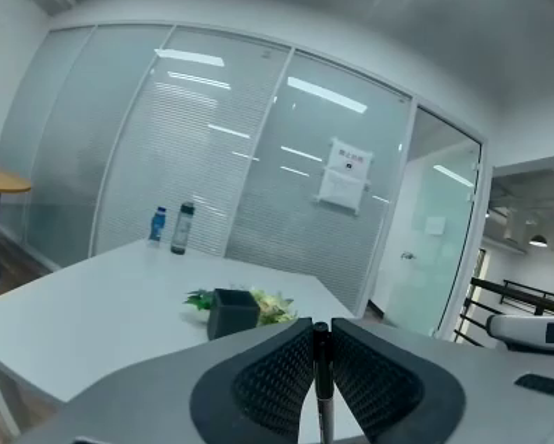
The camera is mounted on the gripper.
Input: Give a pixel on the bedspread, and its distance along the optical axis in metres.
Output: Can't see any bedspread.
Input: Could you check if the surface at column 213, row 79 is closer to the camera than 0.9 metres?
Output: No.
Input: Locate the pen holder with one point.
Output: column 234, row 314
